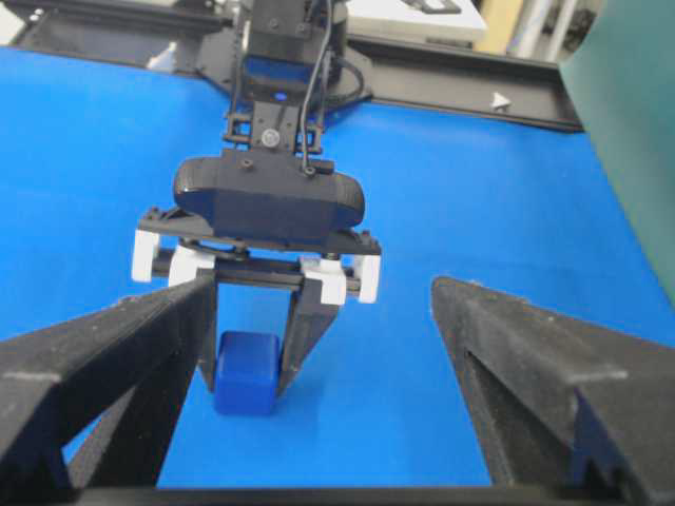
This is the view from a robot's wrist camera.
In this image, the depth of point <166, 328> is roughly 0.123 meters.
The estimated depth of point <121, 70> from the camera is 0.764 meters.
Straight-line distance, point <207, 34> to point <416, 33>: 0.427 meters.
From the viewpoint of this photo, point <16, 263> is 0.516 meters away.
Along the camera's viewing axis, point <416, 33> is 1.154 meters out.
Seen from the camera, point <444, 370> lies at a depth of 0.513 meters.
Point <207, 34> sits 0.864 meters from the camera.
